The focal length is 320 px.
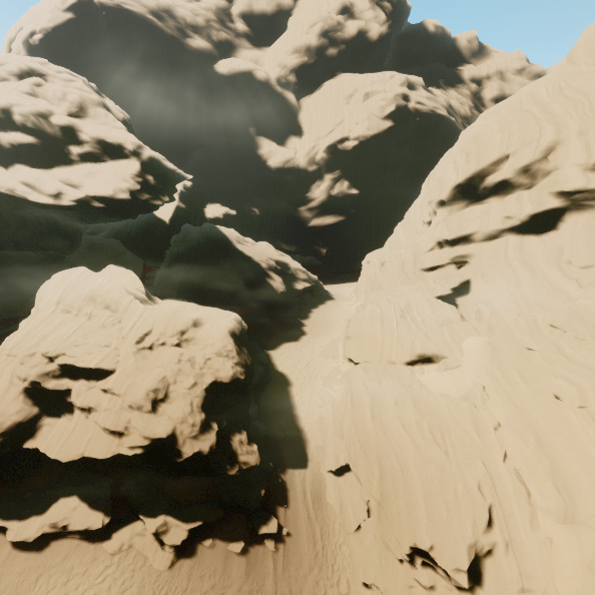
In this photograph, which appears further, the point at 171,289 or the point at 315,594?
the point at 171,289

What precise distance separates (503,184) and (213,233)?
3165cm

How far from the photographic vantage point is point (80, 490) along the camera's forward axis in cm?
1470

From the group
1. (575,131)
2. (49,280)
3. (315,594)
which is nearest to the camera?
(315,594)

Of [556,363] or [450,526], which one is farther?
[556,363]

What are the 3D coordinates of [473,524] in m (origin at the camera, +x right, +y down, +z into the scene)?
(7.40, 9.59, 13.48)

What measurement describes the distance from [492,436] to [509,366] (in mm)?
5647

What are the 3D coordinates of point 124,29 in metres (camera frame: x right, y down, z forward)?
(-36.03, -55.66, 67.18)

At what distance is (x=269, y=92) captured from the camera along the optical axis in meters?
74.5

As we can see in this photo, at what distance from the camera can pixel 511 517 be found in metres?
13.8

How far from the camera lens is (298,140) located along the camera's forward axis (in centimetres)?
7146

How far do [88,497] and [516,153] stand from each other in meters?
35.9

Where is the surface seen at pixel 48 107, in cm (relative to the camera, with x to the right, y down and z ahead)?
(-2537, -1928, 3250)

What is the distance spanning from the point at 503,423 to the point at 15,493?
24.3 m

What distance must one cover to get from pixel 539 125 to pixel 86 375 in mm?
34768

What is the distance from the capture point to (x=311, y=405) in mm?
24128

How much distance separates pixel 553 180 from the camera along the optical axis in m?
24.1

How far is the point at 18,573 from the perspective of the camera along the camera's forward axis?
40.4 feet

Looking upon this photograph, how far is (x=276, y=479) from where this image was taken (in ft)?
58.9

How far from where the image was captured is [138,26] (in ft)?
222

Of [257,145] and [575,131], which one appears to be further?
[257,145]

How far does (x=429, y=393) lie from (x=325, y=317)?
68.8 feet

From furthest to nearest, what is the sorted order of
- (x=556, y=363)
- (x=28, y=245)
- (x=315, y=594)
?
(x=28, y=245) → (x=556, y=363) → (x=315, y=594)
